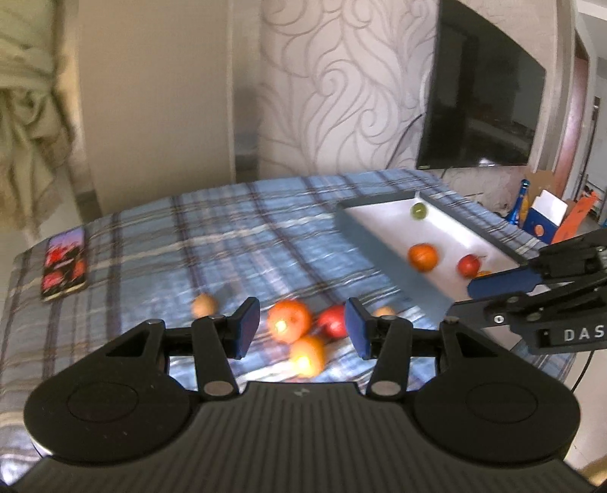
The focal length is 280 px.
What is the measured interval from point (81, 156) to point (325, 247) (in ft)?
1.52

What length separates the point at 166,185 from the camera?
19.79 inches

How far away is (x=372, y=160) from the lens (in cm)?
75.8

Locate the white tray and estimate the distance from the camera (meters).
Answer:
[379, 258], 0.326 meters

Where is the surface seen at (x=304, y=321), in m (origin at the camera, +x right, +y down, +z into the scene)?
(0.002, 0.071, 0.237)

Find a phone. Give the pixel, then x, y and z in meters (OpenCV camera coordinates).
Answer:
(65, 264), at (-0.331, 0.036, 0.290)

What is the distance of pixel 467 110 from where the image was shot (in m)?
0.70

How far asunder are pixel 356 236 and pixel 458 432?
1.073 ft

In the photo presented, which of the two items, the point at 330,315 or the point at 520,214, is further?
the point at 520,214

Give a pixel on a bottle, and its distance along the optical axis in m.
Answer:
(519,203), 1.070 m

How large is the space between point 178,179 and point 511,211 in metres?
1.41

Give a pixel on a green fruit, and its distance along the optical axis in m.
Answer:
(418, 211), 0.443 m

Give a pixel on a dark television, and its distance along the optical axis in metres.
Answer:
[482, 102], 0.710 metres

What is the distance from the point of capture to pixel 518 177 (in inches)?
49.28

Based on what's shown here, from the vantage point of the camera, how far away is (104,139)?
399 millimetres

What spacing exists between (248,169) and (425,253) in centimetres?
38.6

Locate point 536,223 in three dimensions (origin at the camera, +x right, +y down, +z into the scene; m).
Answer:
(1.205, -0.074, 1.095)

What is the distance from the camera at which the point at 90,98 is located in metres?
0.34

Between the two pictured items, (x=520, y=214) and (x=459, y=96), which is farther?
(x=520, y=214)

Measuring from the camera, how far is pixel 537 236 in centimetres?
109.1

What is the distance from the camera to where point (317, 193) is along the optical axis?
498mm

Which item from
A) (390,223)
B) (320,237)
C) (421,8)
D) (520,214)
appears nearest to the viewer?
(320,237)
